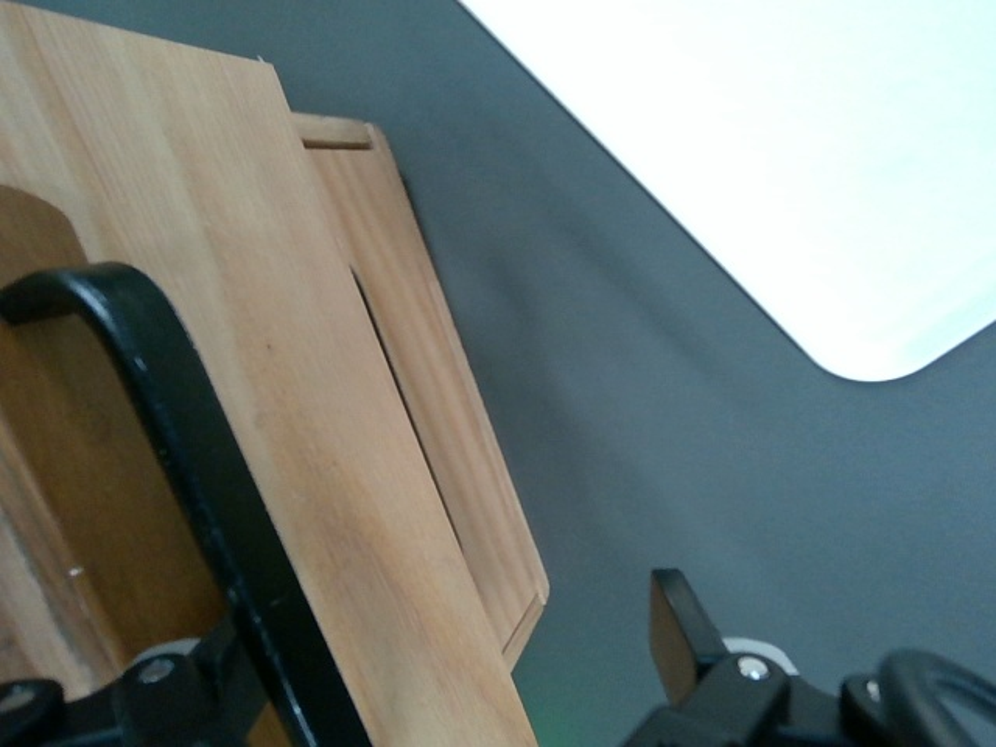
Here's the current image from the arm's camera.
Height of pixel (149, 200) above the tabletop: 22.6 centimeters
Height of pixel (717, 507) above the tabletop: 0.0 centimeters
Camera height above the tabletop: 33.9 centimeters
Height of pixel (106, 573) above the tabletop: 27.6 centimeters
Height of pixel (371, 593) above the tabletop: 21.6 centimeters
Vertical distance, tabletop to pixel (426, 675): 21.0 centimeters
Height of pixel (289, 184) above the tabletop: 17.2 centimeters
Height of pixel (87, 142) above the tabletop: 23.6 centimeters
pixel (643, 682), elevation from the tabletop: 0.0 centimeters
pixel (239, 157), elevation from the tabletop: 18.9 centimeters
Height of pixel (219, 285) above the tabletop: 21.7 centimeters
